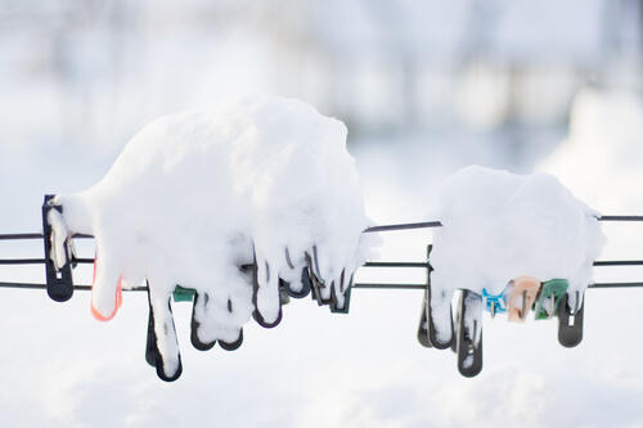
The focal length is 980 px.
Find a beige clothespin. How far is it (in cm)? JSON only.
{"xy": [521, 297], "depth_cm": 71.7}
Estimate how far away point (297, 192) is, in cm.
66.0
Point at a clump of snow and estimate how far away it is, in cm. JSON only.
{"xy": [224, 212], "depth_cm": 66.9}
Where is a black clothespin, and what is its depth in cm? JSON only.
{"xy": [54, 275], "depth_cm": 69.4}
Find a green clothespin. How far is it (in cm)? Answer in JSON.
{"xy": [551, 297], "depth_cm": 72.3}
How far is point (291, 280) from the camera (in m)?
0.68
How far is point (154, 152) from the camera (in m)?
0.68
